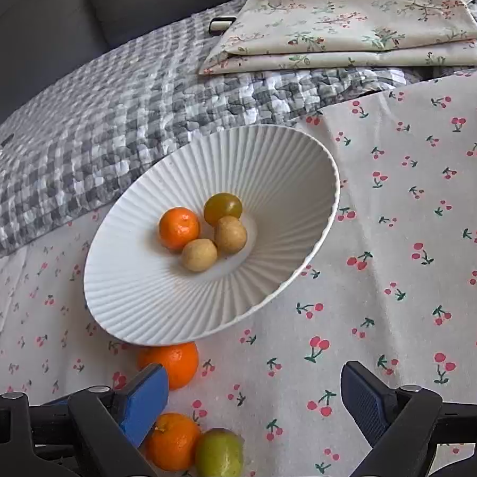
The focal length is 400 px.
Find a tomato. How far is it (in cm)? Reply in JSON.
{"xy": [220, 205], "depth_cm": 31.1}
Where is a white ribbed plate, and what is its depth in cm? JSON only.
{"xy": [141, 294], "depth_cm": 29.7}
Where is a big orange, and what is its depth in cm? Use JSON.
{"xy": [179, 359], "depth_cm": 24.7}
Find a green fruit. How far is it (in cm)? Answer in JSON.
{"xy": [220, 448], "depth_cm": 20.5}
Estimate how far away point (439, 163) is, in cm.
27.6
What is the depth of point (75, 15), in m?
0.717
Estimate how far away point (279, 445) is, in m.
0.210
